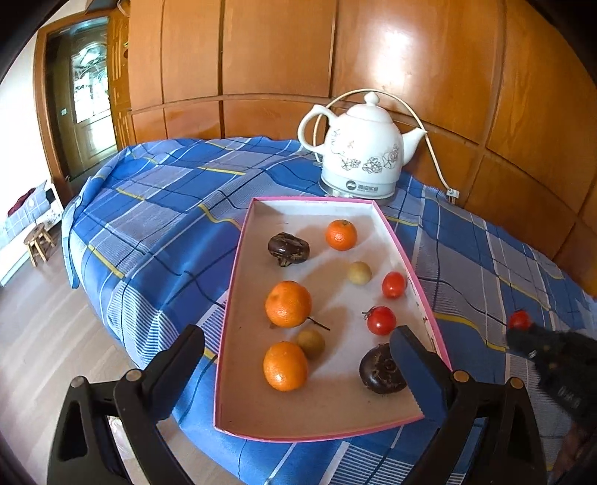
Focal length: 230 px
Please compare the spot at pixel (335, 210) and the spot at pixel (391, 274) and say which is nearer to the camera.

The spot at pixel (391, 274)

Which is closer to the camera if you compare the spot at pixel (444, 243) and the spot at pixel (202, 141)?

The spot at pixel (444, 243)

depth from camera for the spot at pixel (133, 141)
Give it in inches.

Approximately 37.7in

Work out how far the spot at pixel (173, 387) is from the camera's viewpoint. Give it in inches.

Approximately 2.7in

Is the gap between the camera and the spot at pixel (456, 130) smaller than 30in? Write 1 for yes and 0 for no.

1

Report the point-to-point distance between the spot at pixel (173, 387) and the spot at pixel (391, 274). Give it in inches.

Approximately 8.9in

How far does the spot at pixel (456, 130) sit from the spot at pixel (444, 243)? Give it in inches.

Approximately 11.7in

